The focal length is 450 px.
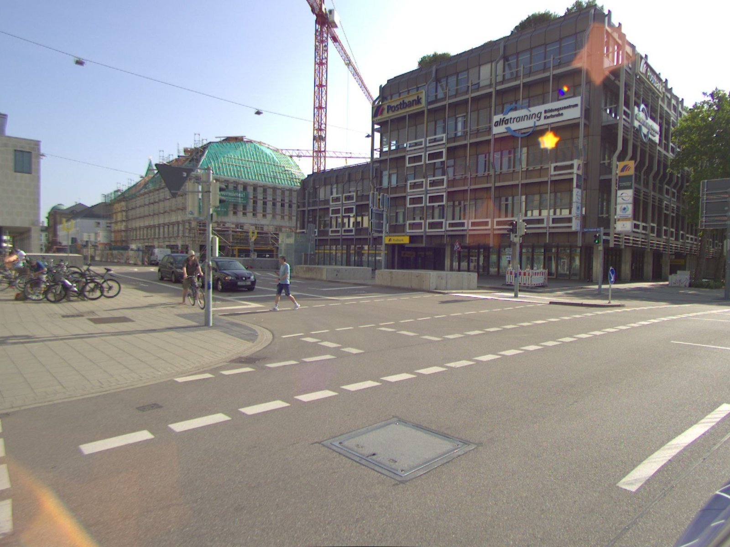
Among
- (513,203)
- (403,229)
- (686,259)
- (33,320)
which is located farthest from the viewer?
(686,259)

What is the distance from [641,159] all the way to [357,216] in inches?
1382

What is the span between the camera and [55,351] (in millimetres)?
7657

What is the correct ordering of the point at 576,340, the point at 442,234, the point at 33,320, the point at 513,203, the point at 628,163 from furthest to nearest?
the point at 442,234 > the point at 513,203 > the point at 628,163 > the point at 33,320 > the point at 576,340

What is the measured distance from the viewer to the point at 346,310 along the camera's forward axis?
14.1 m

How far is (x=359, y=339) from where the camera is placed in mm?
9083

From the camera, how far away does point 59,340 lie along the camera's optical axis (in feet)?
28.3

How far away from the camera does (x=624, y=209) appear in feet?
110

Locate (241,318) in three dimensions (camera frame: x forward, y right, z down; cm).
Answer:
(1234, -335, 118)

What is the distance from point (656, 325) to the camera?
36.4 ft

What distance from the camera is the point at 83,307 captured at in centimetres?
1393

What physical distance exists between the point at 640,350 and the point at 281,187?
6972 centimetres

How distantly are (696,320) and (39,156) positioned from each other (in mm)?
69169

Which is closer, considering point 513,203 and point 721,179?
point 721,179

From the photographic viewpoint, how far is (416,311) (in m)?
13.6

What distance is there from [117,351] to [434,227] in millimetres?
39474

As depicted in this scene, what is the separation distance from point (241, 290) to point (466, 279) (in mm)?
11006

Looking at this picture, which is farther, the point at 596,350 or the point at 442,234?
the point at 442,234

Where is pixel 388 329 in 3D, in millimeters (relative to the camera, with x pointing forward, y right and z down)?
(10349, 537, 1231)

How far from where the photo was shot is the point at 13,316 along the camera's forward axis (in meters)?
11.7

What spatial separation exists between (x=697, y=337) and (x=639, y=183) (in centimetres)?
3359

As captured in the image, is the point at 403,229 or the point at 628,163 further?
the point at 403,229

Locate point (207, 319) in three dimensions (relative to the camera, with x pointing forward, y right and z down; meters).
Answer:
(10.80, -3.74, 1.06)
